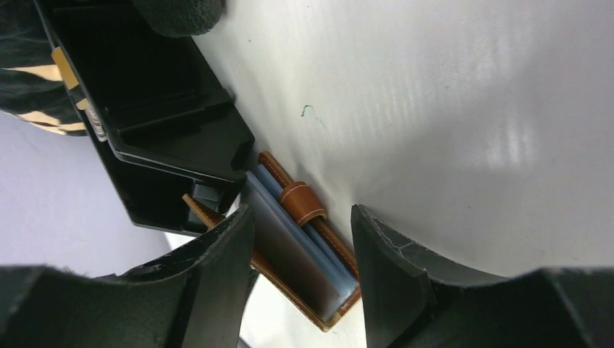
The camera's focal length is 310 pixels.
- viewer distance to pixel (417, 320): 0.064 meters
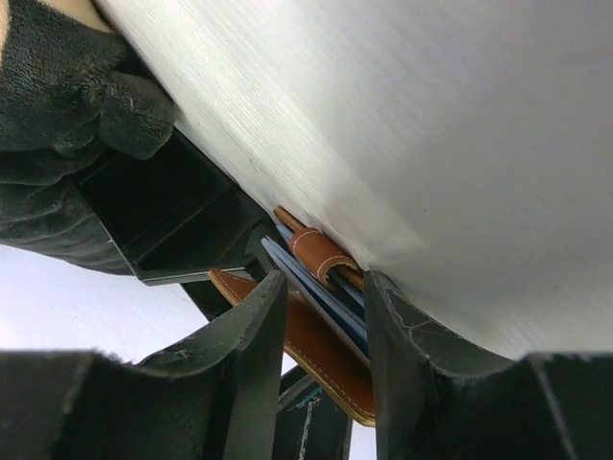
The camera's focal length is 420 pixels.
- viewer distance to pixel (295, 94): 0.092 meters
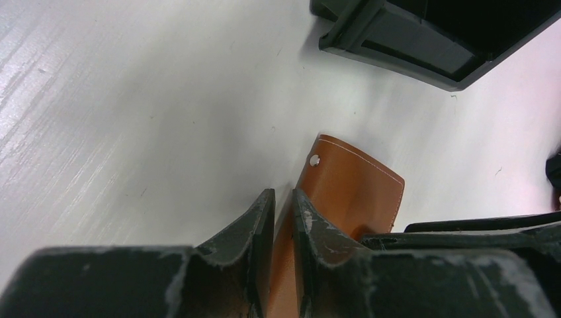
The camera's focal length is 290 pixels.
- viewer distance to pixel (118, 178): 0.113 meters
